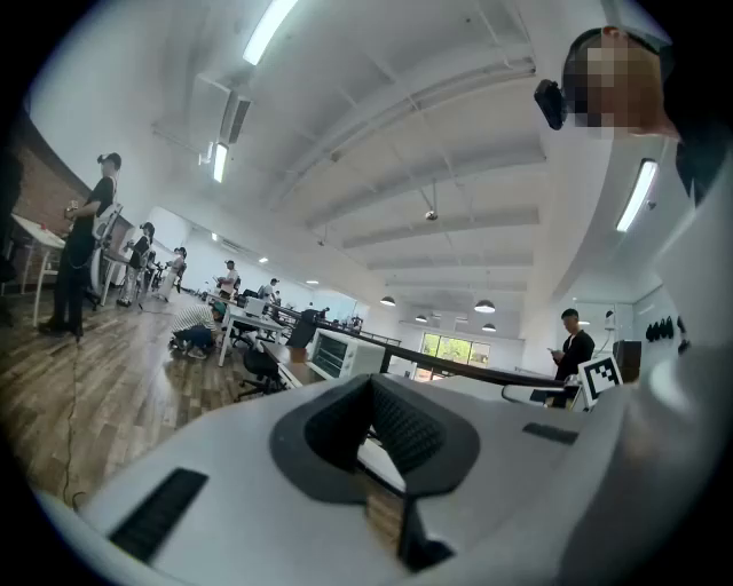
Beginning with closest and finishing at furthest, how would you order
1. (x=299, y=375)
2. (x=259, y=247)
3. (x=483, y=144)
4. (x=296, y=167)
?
(x=299, y=375) → (x=483, y=144) → (x=296, y=167) → (x=259, y=247)

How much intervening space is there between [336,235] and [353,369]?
5.025 meters

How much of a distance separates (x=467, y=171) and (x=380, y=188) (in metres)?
1.546

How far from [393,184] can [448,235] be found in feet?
5.626

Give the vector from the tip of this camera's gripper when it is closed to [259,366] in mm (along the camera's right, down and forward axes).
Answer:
(-971, 645, 1229)

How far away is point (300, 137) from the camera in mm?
2022

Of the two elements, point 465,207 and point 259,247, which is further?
point 259,247

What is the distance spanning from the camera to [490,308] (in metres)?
3.496

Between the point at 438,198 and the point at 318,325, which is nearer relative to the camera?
the point at 318,325

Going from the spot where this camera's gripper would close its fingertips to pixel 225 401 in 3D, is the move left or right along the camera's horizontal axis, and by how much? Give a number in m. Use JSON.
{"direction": "left", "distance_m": 1.312}

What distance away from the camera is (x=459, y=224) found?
3198 millimetres

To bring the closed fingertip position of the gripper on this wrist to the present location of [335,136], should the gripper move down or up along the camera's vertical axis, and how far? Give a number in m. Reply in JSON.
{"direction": "up", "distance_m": 2.106}

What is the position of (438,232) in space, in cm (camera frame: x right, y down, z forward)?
(157.1, -124.6, 354.7)

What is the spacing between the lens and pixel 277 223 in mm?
4264

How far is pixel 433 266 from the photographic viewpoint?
481.8cm

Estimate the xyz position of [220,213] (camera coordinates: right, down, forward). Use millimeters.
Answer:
(-3549, -1854, 3272)

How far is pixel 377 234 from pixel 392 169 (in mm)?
2191

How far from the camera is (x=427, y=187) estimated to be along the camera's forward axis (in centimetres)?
258.6

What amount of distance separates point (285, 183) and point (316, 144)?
1265 millimetres

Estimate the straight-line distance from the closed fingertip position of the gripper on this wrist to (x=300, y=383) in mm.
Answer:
800

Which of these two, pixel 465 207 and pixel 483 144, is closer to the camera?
pixel 483 144

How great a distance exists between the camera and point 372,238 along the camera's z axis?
474.3 centimetres

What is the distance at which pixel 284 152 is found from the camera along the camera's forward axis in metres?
2.317

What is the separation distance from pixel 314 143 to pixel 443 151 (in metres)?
1.855

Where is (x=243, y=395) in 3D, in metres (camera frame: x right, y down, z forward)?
(-1.179, 1.019, 1.299)

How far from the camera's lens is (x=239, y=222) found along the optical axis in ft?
11.936

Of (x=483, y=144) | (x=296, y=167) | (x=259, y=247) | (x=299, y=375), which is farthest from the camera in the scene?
(x=259, y=247)
